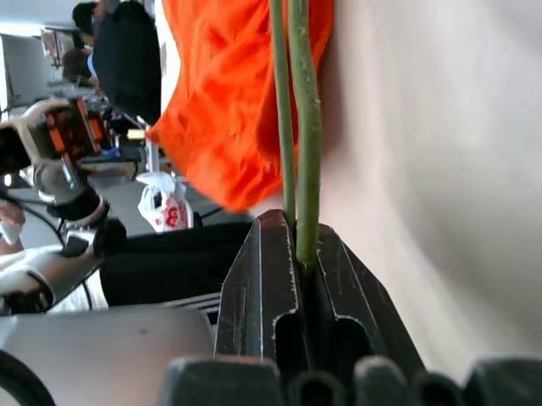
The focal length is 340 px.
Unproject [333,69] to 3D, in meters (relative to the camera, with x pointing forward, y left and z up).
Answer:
(0.159, -0.032, 0.063)

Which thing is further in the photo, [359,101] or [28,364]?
[28,364]

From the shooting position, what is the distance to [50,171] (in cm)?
36.1

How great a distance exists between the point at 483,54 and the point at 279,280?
0.087 meters

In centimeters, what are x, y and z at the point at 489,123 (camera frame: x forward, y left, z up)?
(9.4, -6.3, 2.2)

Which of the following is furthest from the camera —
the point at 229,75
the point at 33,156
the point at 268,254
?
the point at 33,156

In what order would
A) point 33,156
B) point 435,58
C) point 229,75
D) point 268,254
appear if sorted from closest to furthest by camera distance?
point 268,254 → point 435,58 → point 229,75 → point 33,156

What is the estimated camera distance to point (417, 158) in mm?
118

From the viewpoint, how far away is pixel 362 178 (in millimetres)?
146

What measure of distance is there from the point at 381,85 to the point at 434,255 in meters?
0.068

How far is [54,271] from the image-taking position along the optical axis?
1.294 feet

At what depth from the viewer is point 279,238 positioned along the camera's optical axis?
7.3 centimetres

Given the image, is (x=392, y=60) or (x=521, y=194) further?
(x=392, y=60)

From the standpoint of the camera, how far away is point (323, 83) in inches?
6.58

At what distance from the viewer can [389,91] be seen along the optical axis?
5.01 inches

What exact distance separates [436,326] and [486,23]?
0.097 meters

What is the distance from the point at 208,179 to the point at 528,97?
0.653 ft

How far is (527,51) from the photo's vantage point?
0.084 meters

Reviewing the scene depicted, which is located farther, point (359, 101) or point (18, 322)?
point (18, 322)

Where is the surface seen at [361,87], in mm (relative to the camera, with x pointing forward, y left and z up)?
(143, -40, 49)

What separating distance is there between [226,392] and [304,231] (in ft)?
0.113

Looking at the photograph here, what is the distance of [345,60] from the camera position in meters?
0.151

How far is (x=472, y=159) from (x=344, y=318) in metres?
0.072
